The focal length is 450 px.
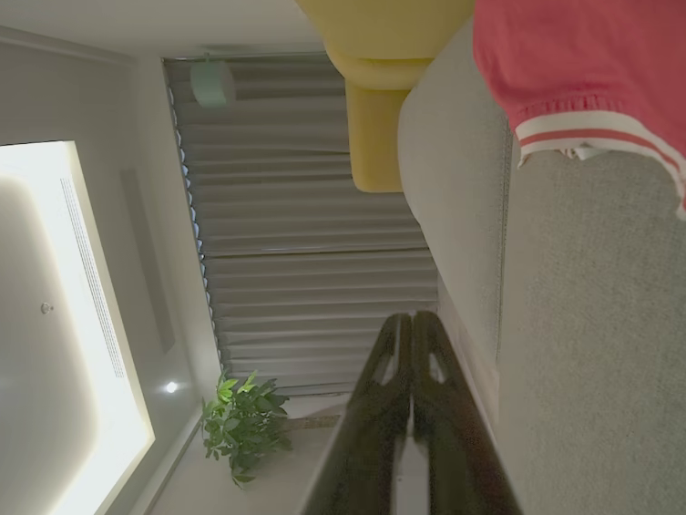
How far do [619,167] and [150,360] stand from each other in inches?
157.57

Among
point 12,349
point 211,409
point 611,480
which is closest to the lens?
point 611,480

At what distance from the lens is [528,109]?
0.199 meters

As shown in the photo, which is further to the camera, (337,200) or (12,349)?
(337,200)

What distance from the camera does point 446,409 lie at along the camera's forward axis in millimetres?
71

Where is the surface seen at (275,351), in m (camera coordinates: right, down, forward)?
(-0.616, 0.875, 4.243)

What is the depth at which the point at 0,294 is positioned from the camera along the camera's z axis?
2.538 meters

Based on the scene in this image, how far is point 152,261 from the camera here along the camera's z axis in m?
3.886

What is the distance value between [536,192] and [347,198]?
3511 millimetres

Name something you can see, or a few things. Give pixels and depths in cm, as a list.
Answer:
- garment [635, 44]: 13.3 cm

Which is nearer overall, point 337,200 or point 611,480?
point 611,480

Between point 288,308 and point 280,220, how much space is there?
80.1 centimetres

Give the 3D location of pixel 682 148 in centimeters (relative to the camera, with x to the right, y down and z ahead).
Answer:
(10.3, -3.4, 12.5)

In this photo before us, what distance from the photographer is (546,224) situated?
0.277 m

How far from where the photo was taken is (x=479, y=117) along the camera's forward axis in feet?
1.933

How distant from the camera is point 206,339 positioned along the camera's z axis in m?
4.225

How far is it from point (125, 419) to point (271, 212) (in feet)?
6.290

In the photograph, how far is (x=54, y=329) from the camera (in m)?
2.913
